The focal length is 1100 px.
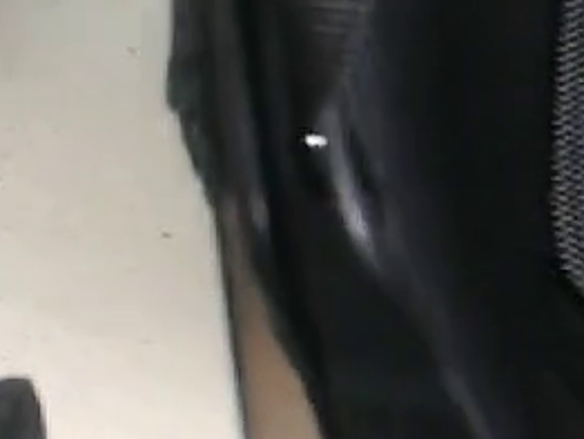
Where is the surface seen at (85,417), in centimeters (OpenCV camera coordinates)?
(-4.8, 4.6, 26.1)

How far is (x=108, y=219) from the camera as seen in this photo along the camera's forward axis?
0.256 meters

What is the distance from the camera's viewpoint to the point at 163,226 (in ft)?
0.848

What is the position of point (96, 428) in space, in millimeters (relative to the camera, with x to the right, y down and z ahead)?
(-46, 49, 261)

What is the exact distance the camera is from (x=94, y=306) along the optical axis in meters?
0.258

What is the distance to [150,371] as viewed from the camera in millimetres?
262

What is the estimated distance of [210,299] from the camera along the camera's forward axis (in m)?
0.261

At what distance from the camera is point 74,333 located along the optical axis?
0.848 feet

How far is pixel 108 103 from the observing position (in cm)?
25.3

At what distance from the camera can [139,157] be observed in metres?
0.256

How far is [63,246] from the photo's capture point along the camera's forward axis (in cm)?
25.6
